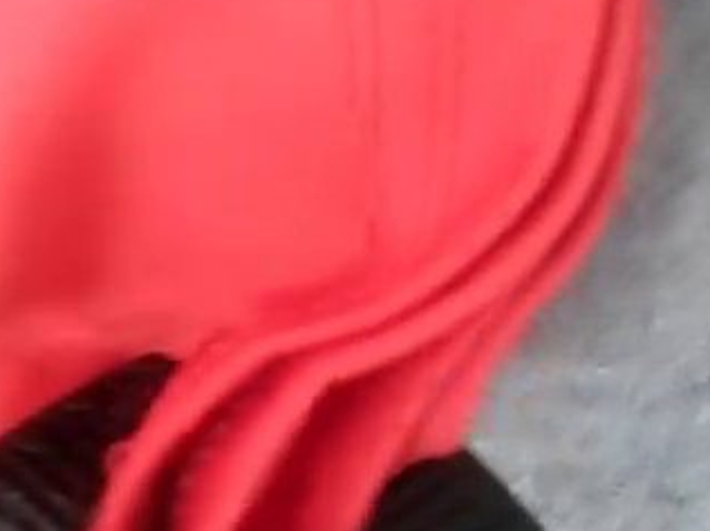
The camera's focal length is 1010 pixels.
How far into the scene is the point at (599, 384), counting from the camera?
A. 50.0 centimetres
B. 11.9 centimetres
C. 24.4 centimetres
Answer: B
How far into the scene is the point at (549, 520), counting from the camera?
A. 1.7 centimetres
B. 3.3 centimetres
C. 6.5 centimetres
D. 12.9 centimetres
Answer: D
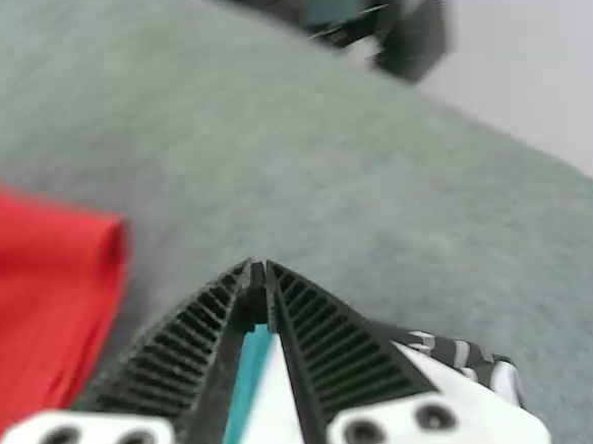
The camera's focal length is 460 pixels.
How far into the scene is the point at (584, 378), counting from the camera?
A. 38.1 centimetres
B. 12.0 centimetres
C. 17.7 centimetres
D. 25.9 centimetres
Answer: A
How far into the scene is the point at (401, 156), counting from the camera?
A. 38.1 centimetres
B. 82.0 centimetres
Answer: A
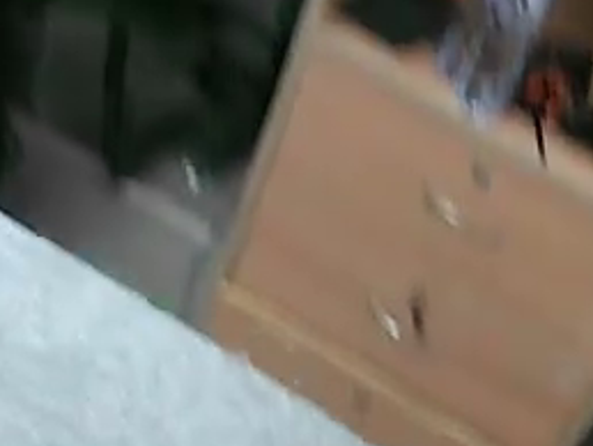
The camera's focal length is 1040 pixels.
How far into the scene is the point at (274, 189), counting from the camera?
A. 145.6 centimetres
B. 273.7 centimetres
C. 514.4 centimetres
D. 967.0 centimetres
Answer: A
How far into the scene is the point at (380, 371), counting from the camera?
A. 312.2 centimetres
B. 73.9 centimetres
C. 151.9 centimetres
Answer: C
